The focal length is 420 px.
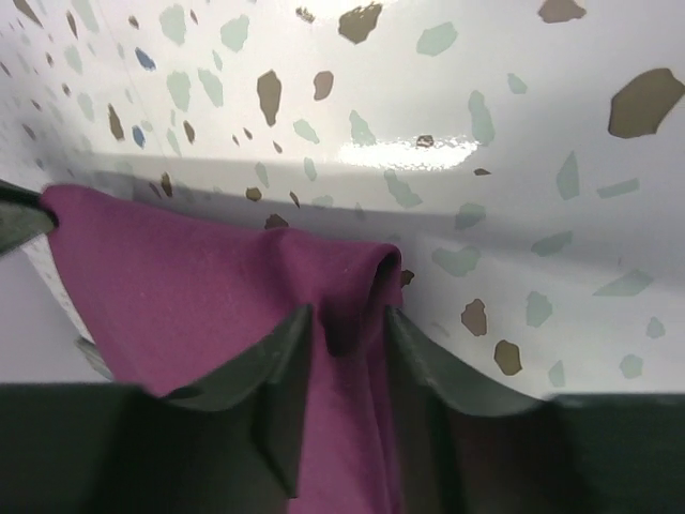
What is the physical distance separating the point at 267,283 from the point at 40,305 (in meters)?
0.80

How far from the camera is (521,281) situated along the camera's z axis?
16.0 cm

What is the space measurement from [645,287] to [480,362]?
8.1 cm

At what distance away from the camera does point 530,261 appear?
0.504ft

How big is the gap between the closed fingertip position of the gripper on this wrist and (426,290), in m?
0.06

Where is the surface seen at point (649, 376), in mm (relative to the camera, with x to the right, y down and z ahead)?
(107, 40, 149)

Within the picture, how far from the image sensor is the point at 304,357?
0.14m

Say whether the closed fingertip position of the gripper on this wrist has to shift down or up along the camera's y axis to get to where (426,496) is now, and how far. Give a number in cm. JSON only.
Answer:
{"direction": "down", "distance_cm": 2.7}

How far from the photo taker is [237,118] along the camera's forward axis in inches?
8.14

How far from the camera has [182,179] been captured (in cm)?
26.7

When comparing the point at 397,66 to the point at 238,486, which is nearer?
the point at 238,486

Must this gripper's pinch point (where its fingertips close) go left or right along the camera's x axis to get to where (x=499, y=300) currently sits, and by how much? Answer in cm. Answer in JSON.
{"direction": "right", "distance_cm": 6.1}

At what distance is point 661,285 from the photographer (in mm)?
131

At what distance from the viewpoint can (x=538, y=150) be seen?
0.13 metres

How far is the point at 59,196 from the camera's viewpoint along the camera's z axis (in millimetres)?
305

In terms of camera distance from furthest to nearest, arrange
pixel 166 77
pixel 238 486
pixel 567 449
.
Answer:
pixel 166 77 → pixel 238 486 → pixel 567 449

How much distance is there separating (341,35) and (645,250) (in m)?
0.12

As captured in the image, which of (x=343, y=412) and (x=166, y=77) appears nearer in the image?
(x=343, y=412)

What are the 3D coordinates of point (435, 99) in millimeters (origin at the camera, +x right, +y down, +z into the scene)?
(29, -56, 143)

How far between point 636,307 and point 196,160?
0.23 m

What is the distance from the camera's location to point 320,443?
0.561 feet

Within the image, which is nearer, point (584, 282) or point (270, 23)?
point (584, 282)

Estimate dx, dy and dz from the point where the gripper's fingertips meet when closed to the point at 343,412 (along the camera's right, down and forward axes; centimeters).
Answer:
(-0.2, 3.7, 0.5)

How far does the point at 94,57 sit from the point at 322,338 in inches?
9.25

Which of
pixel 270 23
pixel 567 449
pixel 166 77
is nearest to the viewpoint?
pixel 567 449

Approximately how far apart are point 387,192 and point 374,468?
0.362 feet

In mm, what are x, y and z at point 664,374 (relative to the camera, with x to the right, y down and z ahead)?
(110, 39, 146)
